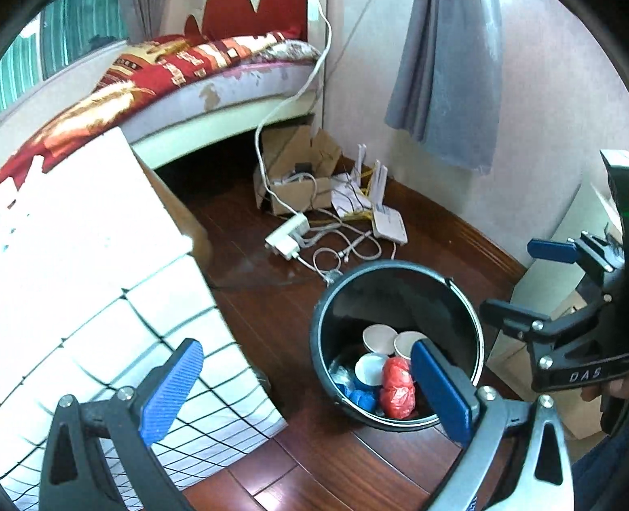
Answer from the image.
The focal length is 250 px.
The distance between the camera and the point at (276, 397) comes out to 44.0 cm.
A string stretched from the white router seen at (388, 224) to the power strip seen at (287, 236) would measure 31.2 cm.
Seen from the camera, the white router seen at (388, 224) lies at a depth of 73.8 cm.
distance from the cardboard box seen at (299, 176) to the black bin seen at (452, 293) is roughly 58.2 cm
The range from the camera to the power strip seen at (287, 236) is 67.1 cm.
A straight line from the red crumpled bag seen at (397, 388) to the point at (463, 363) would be 10.8 cm long.
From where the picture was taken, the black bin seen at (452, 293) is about 33.0 cm away.
